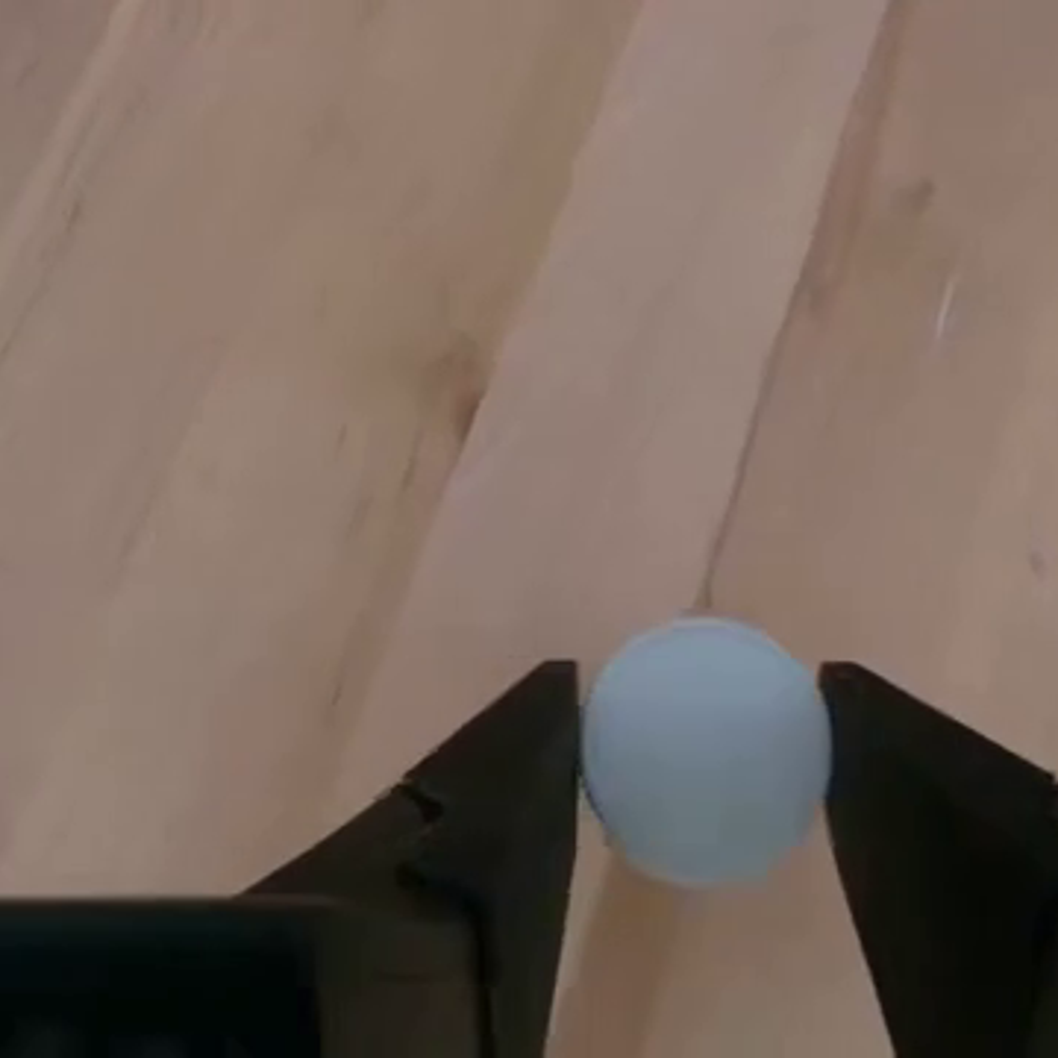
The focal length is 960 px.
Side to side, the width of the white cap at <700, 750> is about 24 millimeters.
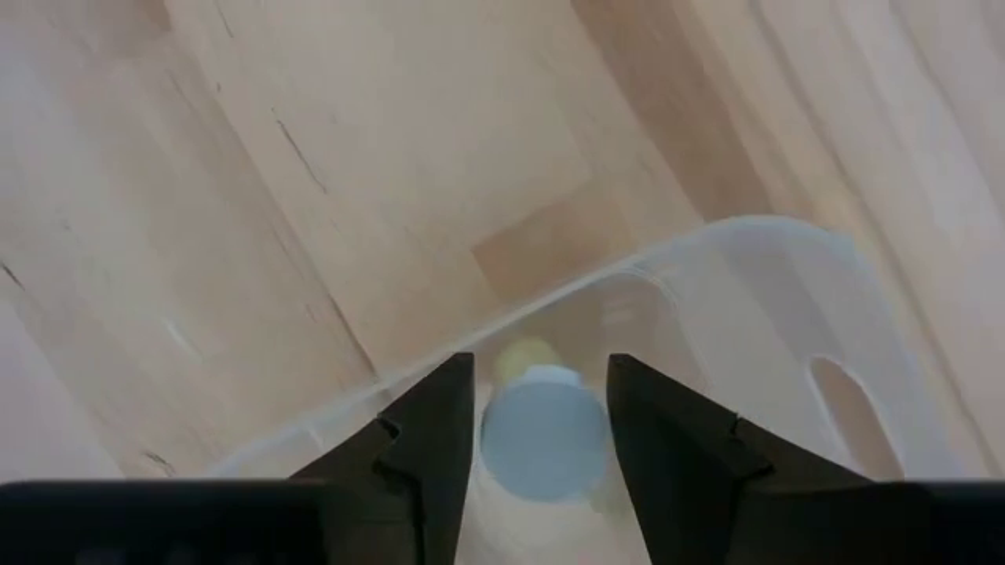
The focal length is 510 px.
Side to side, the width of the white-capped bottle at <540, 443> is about 24 millimeters.
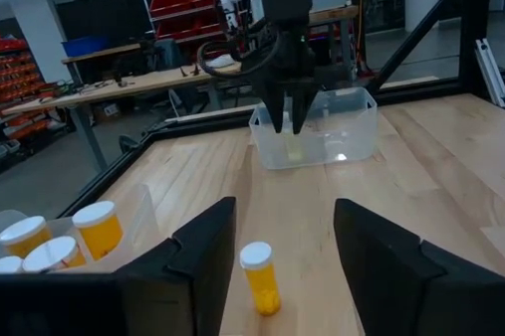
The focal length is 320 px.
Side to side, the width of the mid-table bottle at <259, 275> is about 23 millimeters.
